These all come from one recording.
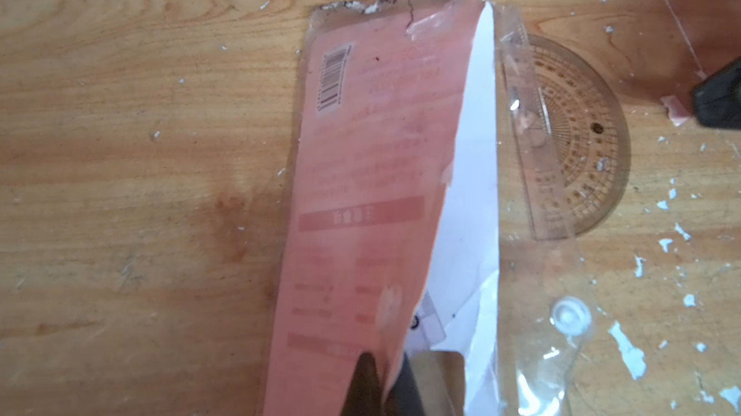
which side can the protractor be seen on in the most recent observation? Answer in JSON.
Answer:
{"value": "right"}
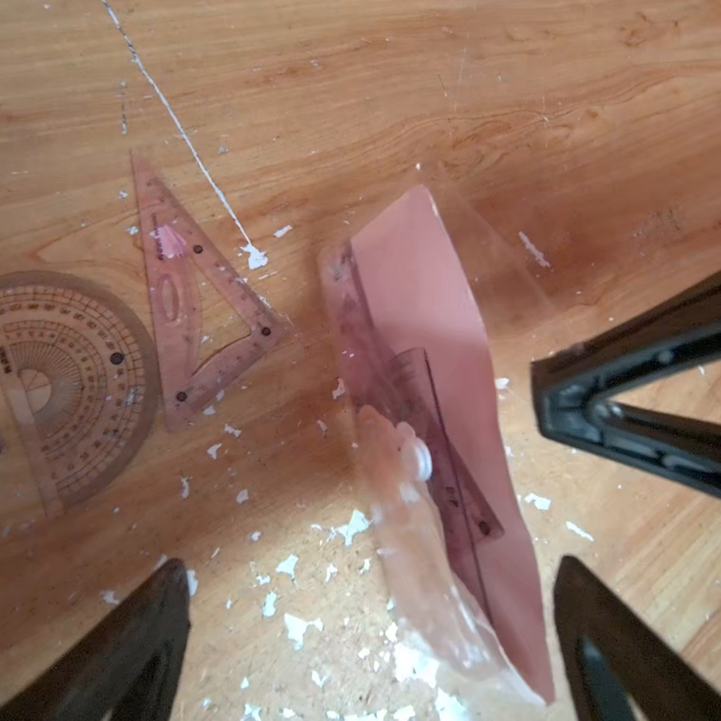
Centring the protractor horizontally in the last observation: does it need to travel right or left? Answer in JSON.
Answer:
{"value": "right"}
